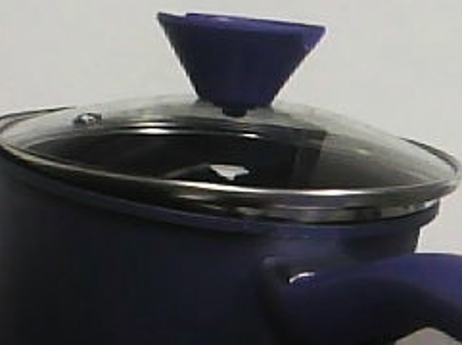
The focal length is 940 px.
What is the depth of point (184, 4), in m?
0.59
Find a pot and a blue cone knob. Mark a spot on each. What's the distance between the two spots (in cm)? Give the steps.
Pot: at (196, 257), depth ≈ 28.0 cm
Blue cone knob: at (240, 60), depth ≈ 32.8 cm
Offset in the image plane ≈ 6.8 cm
Depth offset = 32.8 - 28.0 = 4.8 cm
Distance = sqrt(offset in the image plane^2 + depth offset^2) = sqrt(6.8^2 + 4.8^2) = 8.3 cm
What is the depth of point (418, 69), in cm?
70.8
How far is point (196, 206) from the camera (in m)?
0.28
